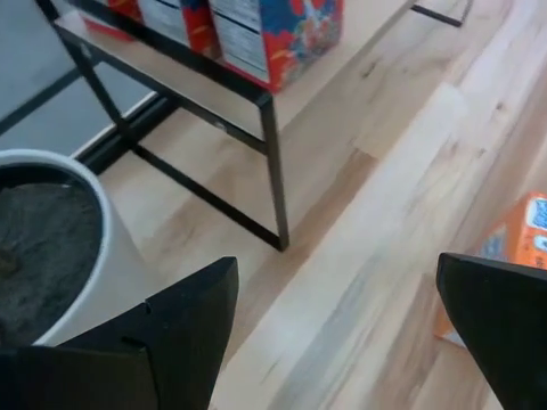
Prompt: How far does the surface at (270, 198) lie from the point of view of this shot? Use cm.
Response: 36 centimeters

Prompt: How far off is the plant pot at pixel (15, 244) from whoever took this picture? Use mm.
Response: 222 millimeters

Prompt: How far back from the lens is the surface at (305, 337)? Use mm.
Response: 296 millimeters

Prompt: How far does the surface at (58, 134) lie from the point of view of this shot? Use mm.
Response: 1564 millimeters

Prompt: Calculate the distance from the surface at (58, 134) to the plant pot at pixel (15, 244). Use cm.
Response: 155 centimeters

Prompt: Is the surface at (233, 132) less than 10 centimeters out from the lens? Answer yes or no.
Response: no

